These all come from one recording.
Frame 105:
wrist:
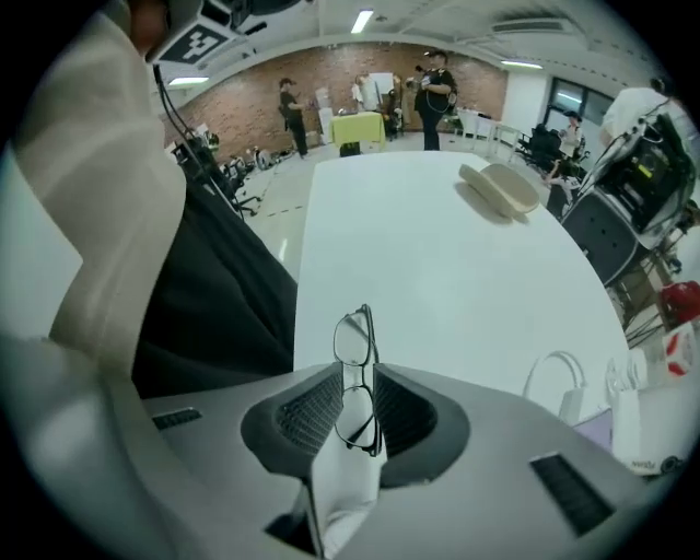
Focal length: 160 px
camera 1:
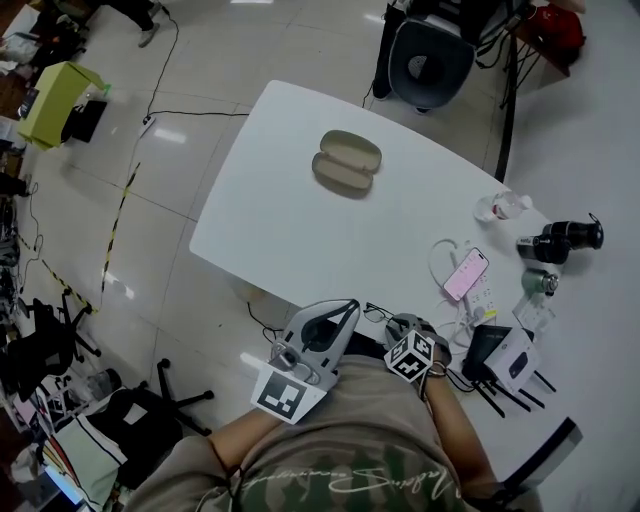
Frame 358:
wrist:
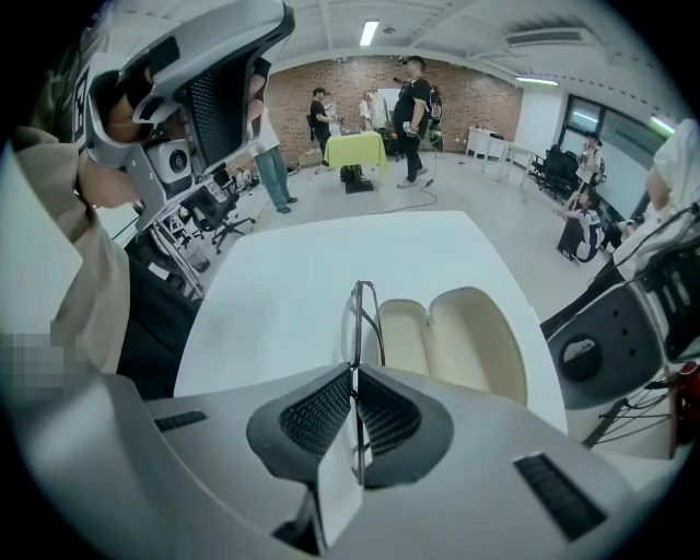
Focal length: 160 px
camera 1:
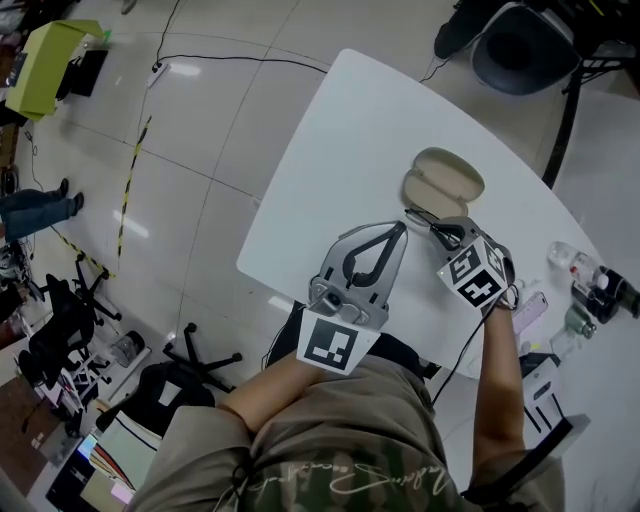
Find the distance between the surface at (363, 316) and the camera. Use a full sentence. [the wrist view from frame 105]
The z-distance from the camera to the surface at (363, 316) is 184 millimetres.
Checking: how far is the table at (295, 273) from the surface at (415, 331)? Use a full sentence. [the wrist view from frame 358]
Measured point to point, the table at (295, 273) and the surface at (415, 331) are 216 millimetres apart.
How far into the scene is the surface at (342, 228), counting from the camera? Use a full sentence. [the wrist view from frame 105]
Looking through the camera, the surface at (342, 228) is about 269 millimetres away.
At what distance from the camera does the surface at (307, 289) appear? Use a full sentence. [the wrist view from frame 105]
From where the picture was taken, the surface at (307, 289) is about 213 millimetres away.
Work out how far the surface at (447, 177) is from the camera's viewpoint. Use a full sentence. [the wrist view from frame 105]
The surface at (447, 177) has a depth from the camera of 344 millimetres.
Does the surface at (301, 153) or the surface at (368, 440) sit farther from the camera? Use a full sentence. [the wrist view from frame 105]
Depth comparison of the surface at (301, 153) and the surface at (368, 440): the farther is the surface at (301, 153).
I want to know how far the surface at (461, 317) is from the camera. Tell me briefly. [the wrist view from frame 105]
The depth at the surface at (461, 317) is 170 millimetres.
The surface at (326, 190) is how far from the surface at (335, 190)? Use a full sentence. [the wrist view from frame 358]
From the surface at (335, 190) to the surface at (326, 190) it is 154 millimetres.
